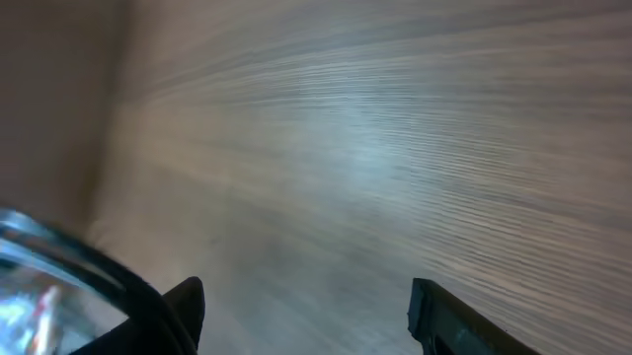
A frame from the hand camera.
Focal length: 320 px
Prompt: Out of the point at 466,74 and the point at 585,316, which is closer in?
Response: the point at 585,316

Prompt: the depth at the point at 562,164?
Response: 0.160 m

Prompt: Along the viewing direction, how far away is the point at 276,194?
Response: 0.315 m

Prompt: What's the depth to the point at 112,88?
Response: 0.827 m

Prompt: Less than 0.43 m from the camera: is that where the point at 126,206 is? True or false?
Response: false

Prompt: how far is the point at 126,206 from the point at 585,316 in real life
Response: 0.705 m

Prompt: How far is the point at 276,194 located from the point at 466,74?
Response: 0.193 m

Prompt: In this picture, how far from the camera is the point at 363,248?
Response: 0.238 m

